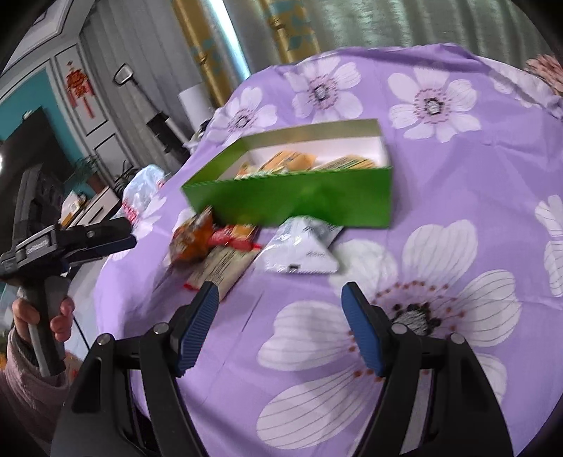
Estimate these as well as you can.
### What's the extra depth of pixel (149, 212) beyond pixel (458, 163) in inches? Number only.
7.9

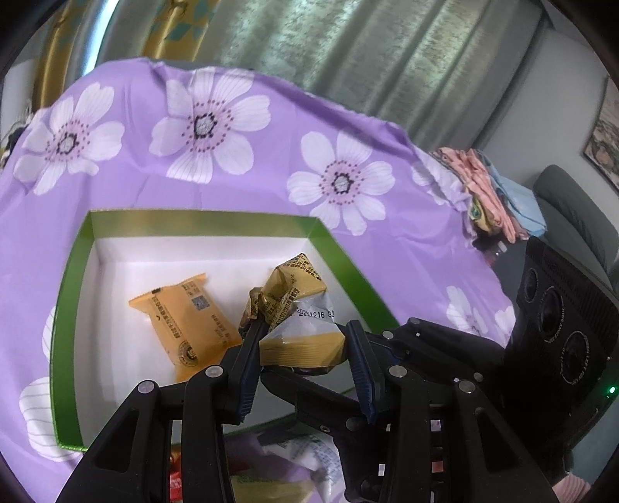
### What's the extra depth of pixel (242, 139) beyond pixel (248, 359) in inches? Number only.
11.2

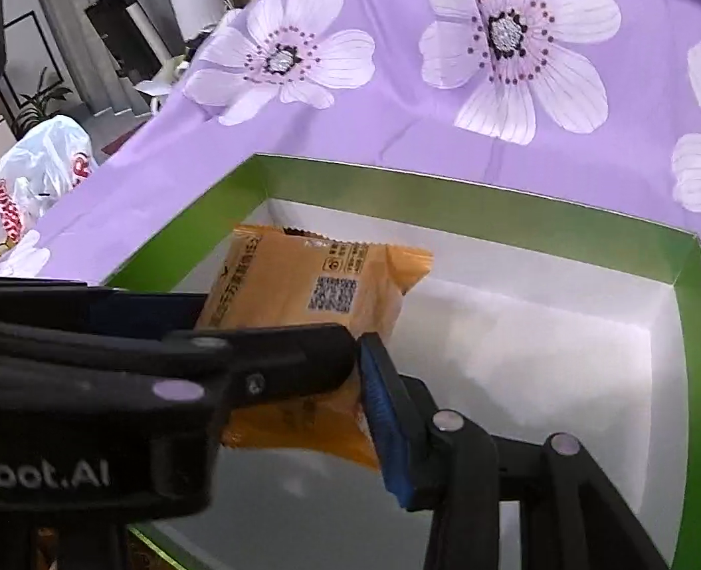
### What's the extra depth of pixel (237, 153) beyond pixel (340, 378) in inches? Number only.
10.1

